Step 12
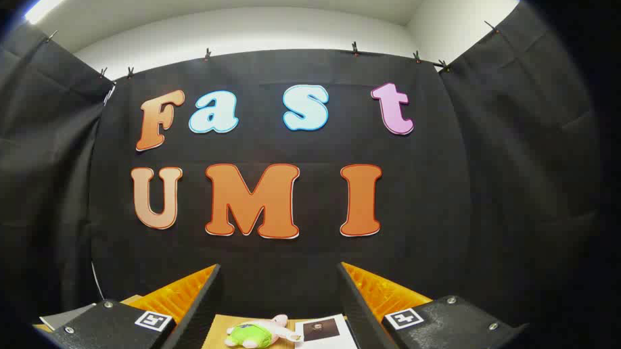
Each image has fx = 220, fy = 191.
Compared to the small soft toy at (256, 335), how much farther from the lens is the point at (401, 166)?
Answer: about 17.7 in
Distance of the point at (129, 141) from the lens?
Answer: about 32.9 in
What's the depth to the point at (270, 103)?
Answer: about 35.7 in
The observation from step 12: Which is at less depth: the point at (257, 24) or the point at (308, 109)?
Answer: the point at (308, 109)
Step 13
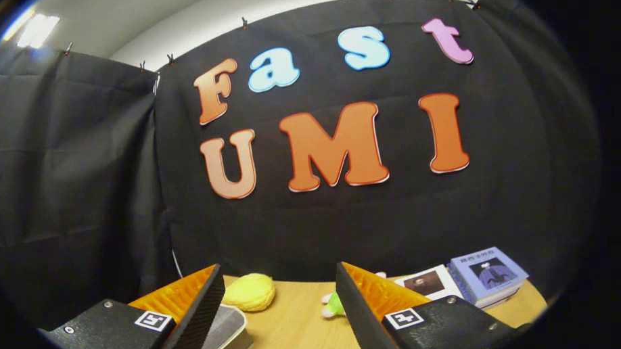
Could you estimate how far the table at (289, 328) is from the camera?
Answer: about 17.7 in
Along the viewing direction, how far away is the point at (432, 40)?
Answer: about 25.7 in
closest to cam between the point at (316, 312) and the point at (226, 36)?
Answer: the point at (316, 312)
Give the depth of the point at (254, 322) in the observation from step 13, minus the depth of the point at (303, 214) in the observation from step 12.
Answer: -12.5 in
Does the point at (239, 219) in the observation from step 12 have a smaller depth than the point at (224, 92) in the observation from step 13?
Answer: yes
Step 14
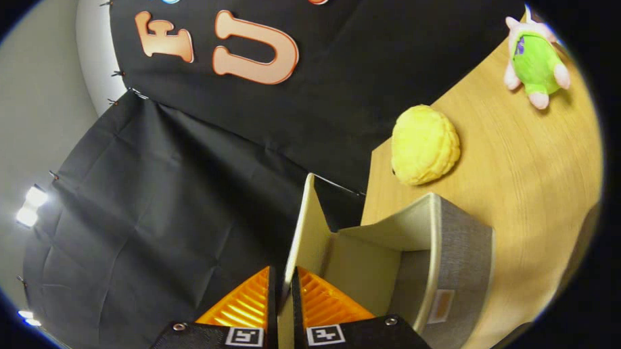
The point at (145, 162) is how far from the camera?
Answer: about 29.9 in
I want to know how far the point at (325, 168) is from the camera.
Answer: about 38.1 in
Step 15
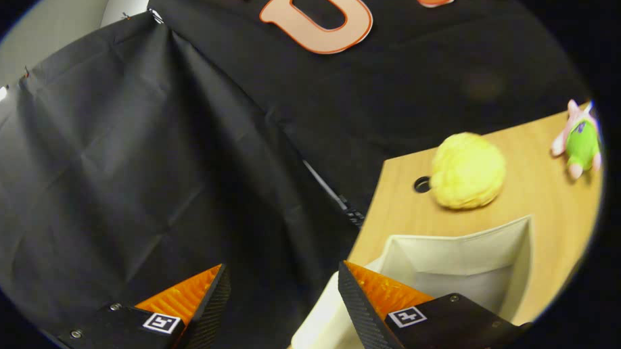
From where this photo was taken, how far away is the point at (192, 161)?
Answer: about 23.6 in
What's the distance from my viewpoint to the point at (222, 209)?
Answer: about 24.6 in
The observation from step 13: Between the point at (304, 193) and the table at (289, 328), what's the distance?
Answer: about 20.8 in
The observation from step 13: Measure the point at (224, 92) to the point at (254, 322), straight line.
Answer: about 41.8 in
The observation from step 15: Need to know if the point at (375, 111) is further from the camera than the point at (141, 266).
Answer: yes
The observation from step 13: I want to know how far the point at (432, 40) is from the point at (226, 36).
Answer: about 41.6 in
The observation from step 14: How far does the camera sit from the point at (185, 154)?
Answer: about 32.3 in
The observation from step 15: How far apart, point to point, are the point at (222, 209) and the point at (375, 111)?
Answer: about 23.2 in
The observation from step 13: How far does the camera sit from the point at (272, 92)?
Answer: about 33.4 in
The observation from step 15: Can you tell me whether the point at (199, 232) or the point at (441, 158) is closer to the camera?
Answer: the point at (441, 158)
